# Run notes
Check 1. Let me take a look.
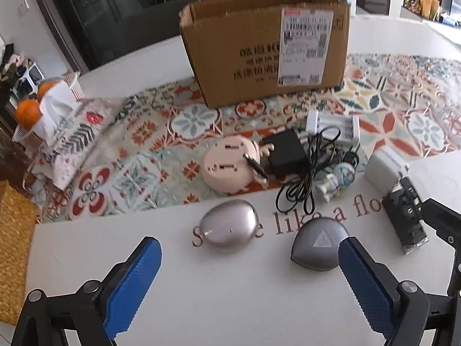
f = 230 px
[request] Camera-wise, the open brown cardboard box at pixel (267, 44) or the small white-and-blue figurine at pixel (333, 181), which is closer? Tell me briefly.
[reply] The small white-and-blue figurine, by the look of it.
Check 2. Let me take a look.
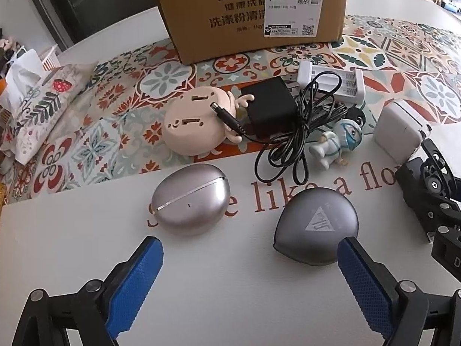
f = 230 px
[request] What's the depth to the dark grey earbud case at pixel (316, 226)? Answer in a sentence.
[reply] The camera is 13.9 cm from the dark grey earbud case at pixel (316, 226).
